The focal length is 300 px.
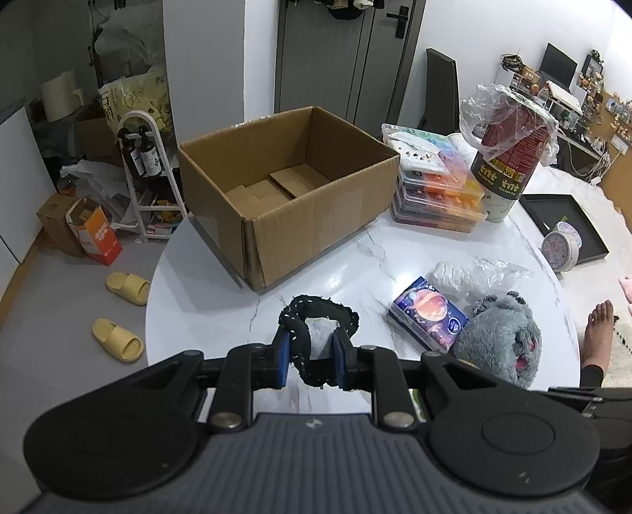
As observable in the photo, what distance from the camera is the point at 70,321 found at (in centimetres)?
90.5

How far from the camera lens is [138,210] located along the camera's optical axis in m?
1.064

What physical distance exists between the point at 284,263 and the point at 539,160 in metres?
0.405

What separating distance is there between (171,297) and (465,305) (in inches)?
12.40

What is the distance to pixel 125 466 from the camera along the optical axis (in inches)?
1.48

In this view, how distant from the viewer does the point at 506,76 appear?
1.250 m

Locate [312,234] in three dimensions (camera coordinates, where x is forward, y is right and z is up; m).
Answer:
(0.272, 0.000, 0.027)

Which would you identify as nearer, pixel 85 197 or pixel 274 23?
pixel 85 197

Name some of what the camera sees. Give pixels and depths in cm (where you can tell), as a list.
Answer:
- black fuzzy ring [316,340]
- open cardboard box [288,190]: 38.0 cm
- white table [221,293]: 28.6 cm
- tall red tub [510,154]: 32.8 cm

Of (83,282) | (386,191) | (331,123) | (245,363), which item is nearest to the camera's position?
(245,363)

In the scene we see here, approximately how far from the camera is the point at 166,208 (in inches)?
41.23

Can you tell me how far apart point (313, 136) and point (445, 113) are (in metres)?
1.320

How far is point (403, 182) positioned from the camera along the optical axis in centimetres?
35.6

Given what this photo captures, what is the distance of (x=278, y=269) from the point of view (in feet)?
0.878

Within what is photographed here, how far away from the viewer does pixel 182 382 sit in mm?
75

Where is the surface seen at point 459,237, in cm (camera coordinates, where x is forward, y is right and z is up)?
(38.2, 21.0, 3.7)

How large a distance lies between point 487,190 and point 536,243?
0.653 m

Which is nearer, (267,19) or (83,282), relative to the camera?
(267,19)
